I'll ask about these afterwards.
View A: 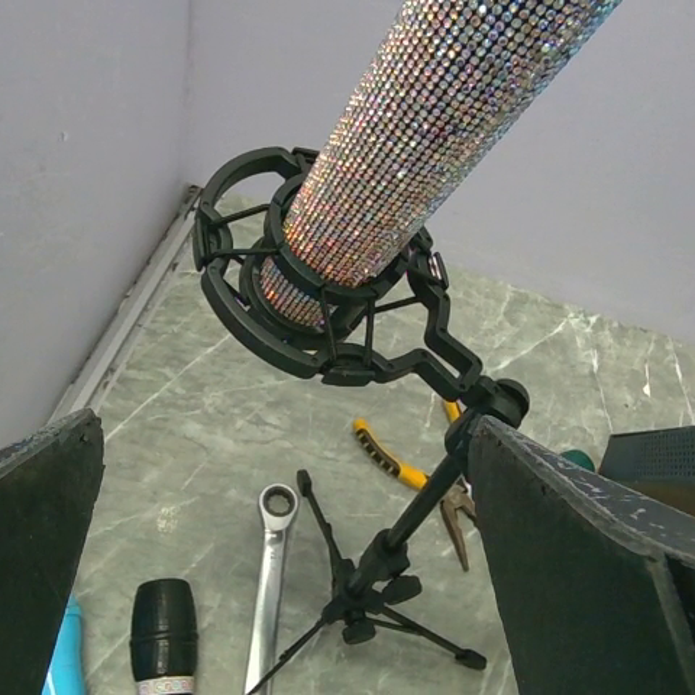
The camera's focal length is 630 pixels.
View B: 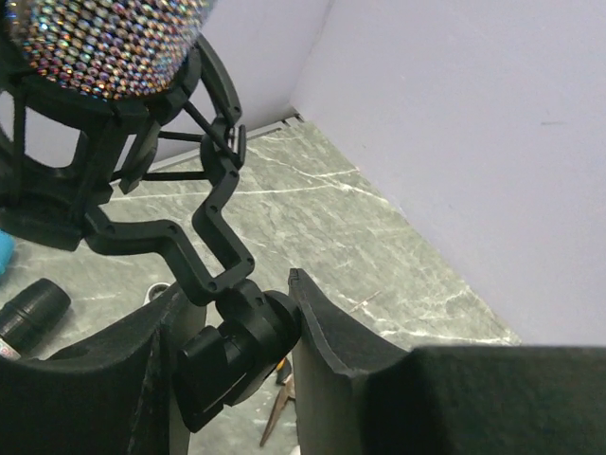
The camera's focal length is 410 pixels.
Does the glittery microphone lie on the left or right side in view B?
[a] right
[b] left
b
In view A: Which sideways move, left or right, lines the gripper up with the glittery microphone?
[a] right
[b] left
a
